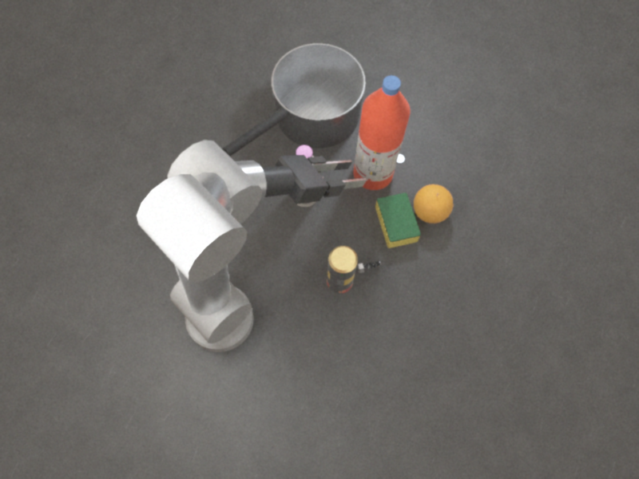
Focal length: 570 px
**Question:** How far into the scene is the bottle seen at (381, 134), counting from the camera, in mm? A rough figure will do. Answer in a sentence.
**Answer:** That's 1040 mm.

**Question:** Would you say the can seen at (341, 269) is behind the point at (161, 172), depth-wise, from the camera's view? (yes/no)
**Answer:** No.

**Question:** Find the depth of the point at (314, 60). [mm] A rough figure will do. Tell me briefly.
**Answer:** Maybe 1292 mm.

**Question:** Camera-to-point at (463, 459) range, in mm? A rough figure will do. Tell me briefly.
**Answer:** Depth: 1032 mm.

**Question:** What's the depth of the point at (164, 174) in this frame, in mm? A rough figure will do. Tell me briefly.
**Answer:** Roughly 1248 mm.

**Question:** I need to know: is the pot seen at (312, 95) over 900 mm from the camera? (yes/no)
**Answer:** Yes.

**Question:** What is the distance between the camera and the point at (333, 263), in mm? A rough figure will do. Answer in a sentence.
**Answer:** The camera is 1032 mm from the point at (333, 263).

**Question:** How far back from the lens is the sponge seen at (397, 220), in mm? A rough figure will do. Tell me briefly.
**Answer:** Depth: 1172 mm.

